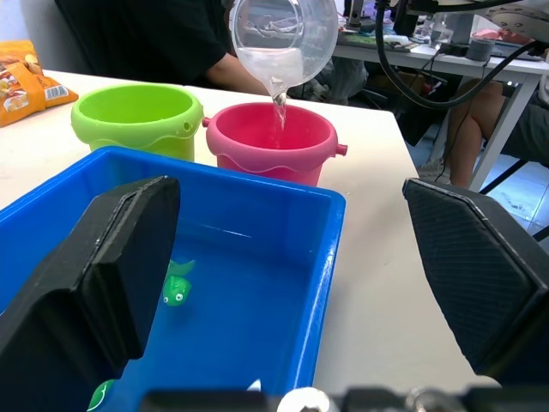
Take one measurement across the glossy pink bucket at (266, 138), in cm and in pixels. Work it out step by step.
Physical span: about 12.8 cm
Opposite edges: (204, 126), (345, 154)
Span in pixels = sqrt((345 - 204)^2 + (154 - 126)^2) = 144 px
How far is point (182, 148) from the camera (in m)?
0.308
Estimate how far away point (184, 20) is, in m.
0.824
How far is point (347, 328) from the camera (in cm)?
24.5
